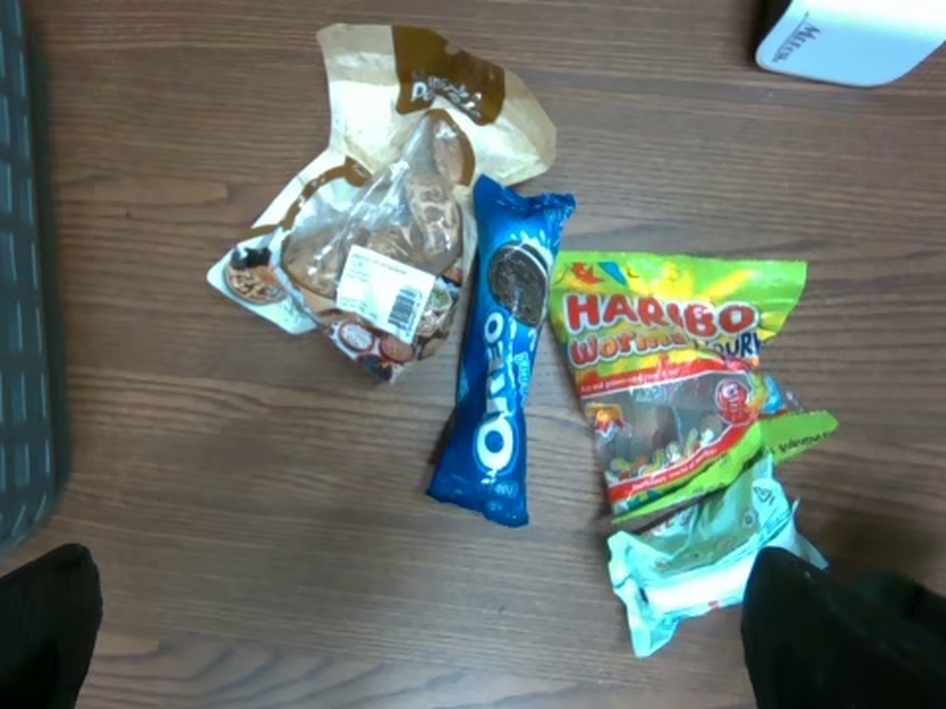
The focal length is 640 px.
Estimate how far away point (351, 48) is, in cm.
37.4
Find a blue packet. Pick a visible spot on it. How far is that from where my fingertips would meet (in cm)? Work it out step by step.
Where the fingertips would meet: at (406, 583), depth ≈ 9.5 cm
Blue packet: at (477, 481), depth ≈ 35.4 cm
Ahead = object depth − fingertip depth = 35.4 − 9.5 = 25.9 cm
Right of the fingertips ≈ 3.7 cm
Down from the fingertips ≈ 3.5 cm
Distance = √(ahead² + right² + down²) = √(25.9² + 3.7² + 3.5²) = 26.4 cm
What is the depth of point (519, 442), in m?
0.353
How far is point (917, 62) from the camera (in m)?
0.363
